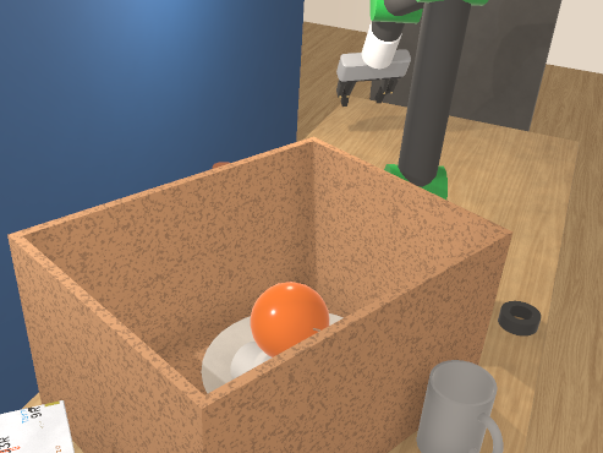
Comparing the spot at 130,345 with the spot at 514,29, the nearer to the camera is the spot at 130,345.
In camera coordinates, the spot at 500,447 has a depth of 0.687 m.
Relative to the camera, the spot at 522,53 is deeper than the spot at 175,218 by 0.944 m.
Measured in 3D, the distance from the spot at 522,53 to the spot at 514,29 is 0.059 m.
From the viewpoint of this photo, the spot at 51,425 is 0.603 m away.
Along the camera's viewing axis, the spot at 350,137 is 1.494 m out.
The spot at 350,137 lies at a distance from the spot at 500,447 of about 0.905 m.
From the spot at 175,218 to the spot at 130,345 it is 0.271 m.
